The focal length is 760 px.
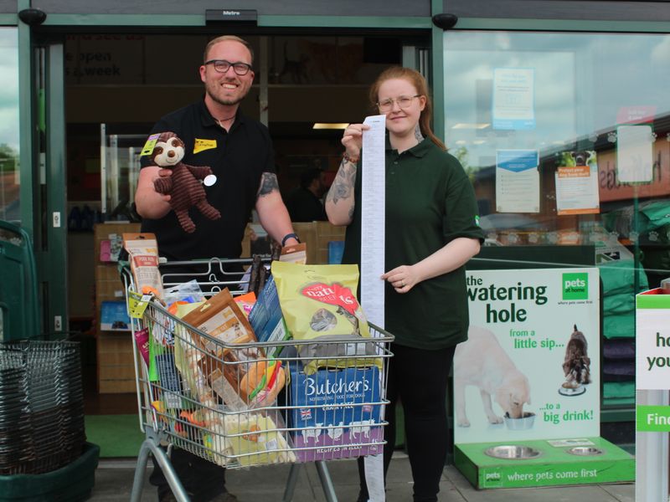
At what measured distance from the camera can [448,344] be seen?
3023mm

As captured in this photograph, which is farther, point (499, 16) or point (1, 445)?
point (499, 16)

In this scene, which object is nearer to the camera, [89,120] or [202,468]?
[202,468]

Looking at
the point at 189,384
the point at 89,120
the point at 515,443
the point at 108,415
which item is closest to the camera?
the point at 189,384

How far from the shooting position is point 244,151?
319 centimetres

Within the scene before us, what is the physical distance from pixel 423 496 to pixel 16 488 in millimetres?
1733

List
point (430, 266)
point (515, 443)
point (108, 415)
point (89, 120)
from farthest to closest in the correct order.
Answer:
point (89, 120) > point (108, 415) > point (515, 443) > point (430, 266)

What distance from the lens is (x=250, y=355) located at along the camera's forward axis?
2.18 m

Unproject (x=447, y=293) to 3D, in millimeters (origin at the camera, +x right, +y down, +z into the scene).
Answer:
(451, 169, 3021)

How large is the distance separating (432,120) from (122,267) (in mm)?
2227

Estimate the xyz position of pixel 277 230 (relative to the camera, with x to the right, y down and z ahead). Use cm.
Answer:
(-24, -9, 316)

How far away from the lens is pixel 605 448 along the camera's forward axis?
13.3 ft

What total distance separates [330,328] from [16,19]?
112 inches

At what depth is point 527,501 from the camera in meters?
3.71

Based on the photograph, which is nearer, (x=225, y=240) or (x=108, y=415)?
(x=225, y=240)

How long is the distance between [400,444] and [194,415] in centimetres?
242

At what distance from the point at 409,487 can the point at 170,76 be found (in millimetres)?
6407

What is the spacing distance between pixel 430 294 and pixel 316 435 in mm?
1023

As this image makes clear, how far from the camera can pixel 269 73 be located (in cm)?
886

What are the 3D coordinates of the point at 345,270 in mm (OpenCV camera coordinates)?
(34, 64, 2451)

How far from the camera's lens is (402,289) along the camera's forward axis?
9.29 feet

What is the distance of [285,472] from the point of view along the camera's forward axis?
420cm

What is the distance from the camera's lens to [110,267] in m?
6.11
